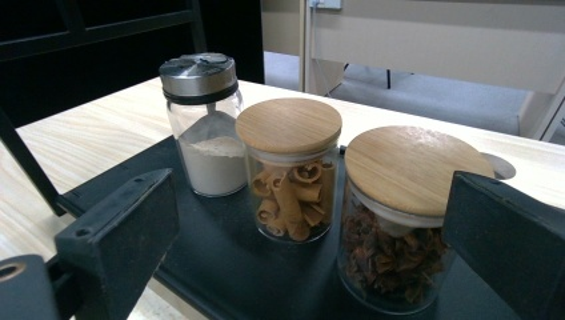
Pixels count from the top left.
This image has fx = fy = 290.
the jar seen at column 293, row 166 grip opening: 0.058 m.
the jar seen at column 293, row 166 end-to-end length: 0.101 m.
